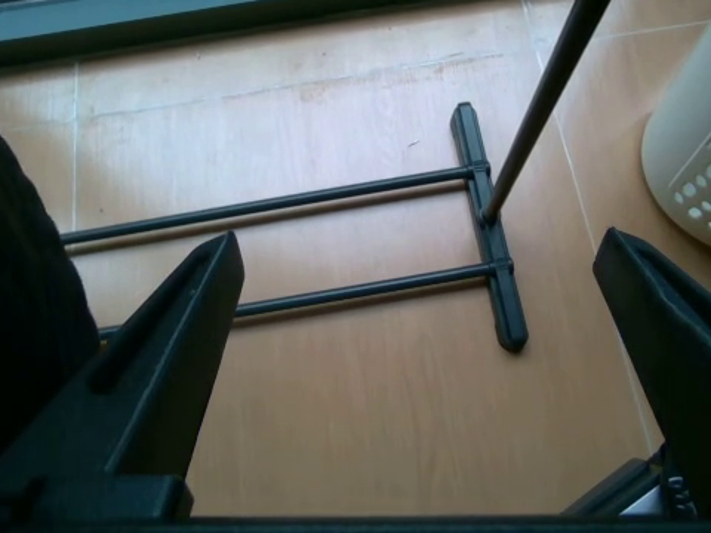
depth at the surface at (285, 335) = 73.2 centimeters
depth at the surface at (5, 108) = 91.3 centimeters
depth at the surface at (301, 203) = 77.6 centimeters
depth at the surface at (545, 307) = 70.4 centimeters
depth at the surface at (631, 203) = 73.4 centimeters
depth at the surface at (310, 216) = 78.3 centimeters
